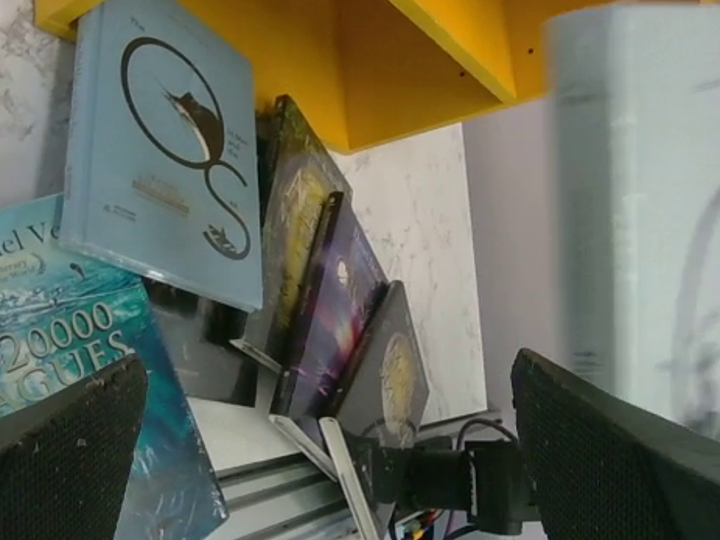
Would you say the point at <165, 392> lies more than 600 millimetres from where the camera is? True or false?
False
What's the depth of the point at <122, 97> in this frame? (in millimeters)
Around 356 millimetres.
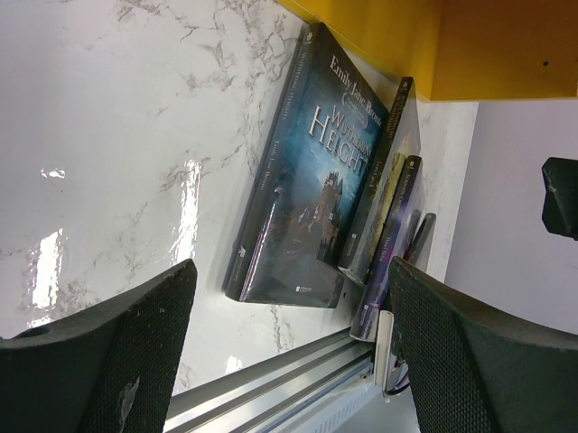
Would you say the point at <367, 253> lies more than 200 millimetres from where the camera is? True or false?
True
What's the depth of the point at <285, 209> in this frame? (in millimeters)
Around 268 millimetres.
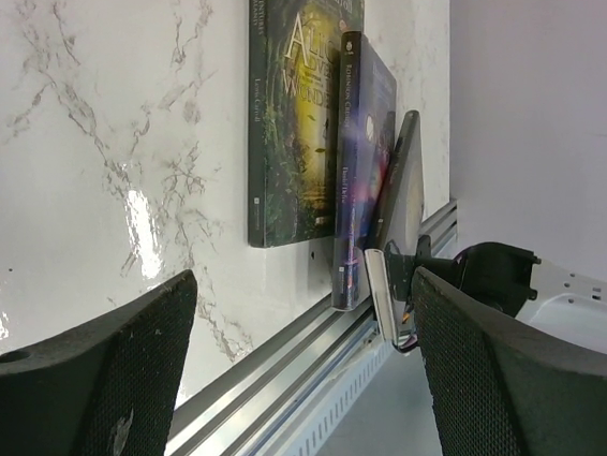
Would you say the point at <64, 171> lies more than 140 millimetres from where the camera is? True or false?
True
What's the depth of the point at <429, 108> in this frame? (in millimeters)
Around 626 millimetres.
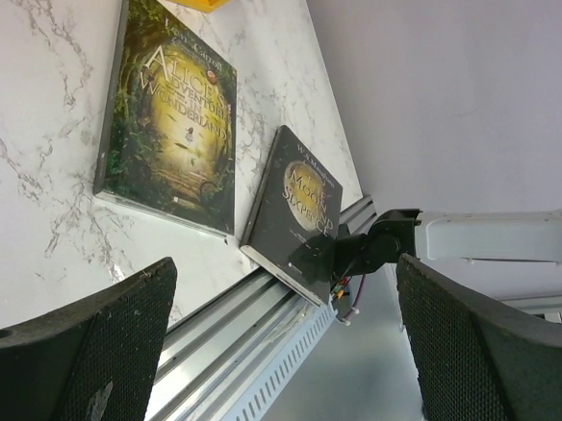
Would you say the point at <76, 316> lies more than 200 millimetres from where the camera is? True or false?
False
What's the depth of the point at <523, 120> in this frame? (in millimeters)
Around 686 millimetres.
